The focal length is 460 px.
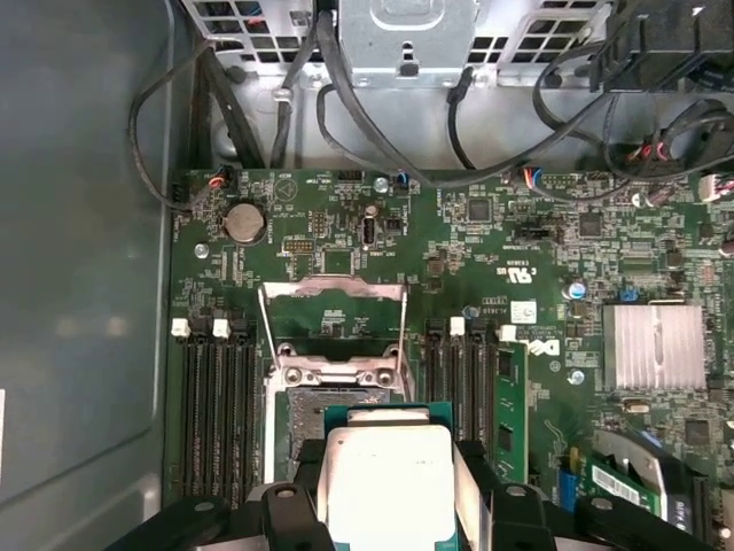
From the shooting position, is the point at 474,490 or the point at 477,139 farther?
the point at 477,139

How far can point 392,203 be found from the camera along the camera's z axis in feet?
0.787

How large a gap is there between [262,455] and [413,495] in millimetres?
106

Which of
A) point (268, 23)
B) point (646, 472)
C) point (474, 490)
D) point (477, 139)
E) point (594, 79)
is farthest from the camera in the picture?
point (477, 139)

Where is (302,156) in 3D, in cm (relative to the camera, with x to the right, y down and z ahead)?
(-3.5, -7.0, 25.8)

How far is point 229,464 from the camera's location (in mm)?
230

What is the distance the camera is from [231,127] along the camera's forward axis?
0.828ft

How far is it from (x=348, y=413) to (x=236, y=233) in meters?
0.118

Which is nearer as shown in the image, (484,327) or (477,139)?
(484,327)

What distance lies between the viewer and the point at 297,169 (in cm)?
24.3

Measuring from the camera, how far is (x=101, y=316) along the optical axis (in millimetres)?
184

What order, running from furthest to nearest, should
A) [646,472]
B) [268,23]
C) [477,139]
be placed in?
[477,139] → [268,23] → [646,472]

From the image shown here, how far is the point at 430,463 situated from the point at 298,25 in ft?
0.669

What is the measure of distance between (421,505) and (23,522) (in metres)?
0.128

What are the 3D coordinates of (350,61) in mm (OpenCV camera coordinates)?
(-5, -78, 161)

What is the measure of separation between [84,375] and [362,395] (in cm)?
11.8

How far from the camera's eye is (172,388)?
0.233m

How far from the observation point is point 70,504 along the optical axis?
0.166 metres

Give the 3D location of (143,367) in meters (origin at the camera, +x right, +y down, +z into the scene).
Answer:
(-0.106, 0.042, 0.218)

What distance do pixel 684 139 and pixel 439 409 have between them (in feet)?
0.701

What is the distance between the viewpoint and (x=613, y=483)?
185mm

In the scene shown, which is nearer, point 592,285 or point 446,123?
point 592,285

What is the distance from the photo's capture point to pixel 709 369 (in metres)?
0.230
